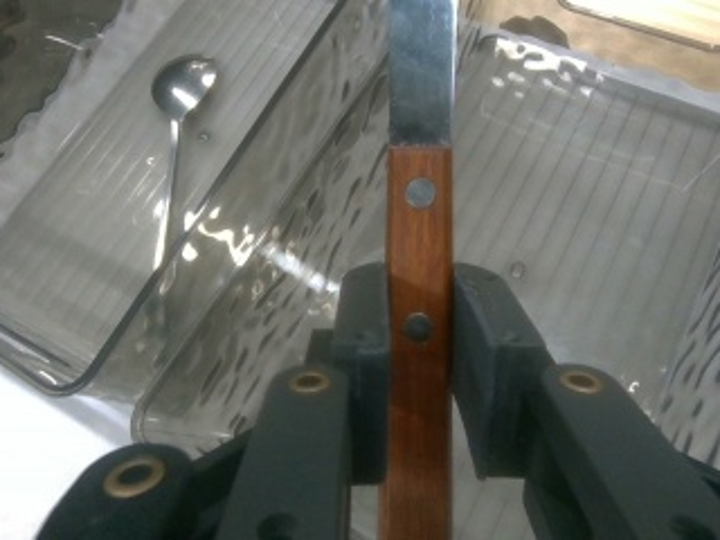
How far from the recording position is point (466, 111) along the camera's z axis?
25.7cm

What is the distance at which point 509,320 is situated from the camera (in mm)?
74

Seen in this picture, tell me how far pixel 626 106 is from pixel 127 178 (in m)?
0.27

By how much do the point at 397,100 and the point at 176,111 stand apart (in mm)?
233

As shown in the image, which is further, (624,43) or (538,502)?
(624,43)

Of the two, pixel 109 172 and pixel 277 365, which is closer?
pixel 277 365

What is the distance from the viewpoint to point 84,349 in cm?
23.3

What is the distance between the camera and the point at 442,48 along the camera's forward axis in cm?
8.1

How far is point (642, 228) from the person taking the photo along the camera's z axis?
0.22 meters

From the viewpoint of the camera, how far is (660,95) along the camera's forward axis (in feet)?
0.81

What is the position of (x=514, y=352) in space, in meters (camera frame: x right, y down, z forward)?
(0.022, 0.012, 0.068)

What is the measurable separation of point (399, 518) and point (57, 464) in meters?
0.20

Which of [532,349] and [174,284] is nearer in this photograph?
[532,349]

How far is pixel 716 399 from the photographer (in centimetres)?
15.4

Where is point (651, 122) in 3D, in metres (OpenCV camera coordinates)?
(0.148, -0.075, 0.242)

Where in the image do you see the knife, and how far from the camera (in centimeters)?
[419,241], 8.2 centimeters

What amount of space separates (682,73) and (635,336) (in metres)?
0.14

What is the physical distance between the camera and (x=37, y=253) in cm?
25.6
